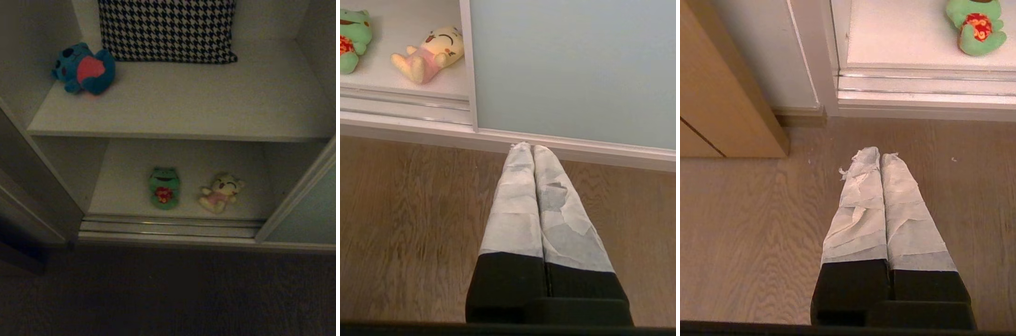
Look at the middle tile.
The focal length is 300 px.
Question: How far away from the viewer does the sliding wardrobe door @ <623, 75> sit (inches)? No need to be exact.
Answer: 20 in

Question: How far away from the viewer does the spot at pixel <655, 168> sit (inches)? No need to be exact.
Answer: 30 in

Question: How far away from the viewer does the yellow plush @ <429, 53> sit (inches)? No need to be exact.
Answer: 27 in

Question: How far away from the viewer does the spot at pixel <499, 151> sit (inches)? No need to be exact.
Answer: 29 in

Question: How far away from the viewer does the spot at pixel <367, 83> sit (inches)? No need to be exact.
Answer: 28 in

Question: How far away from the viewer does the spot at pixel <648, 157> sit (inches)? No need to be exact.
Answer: 28 in

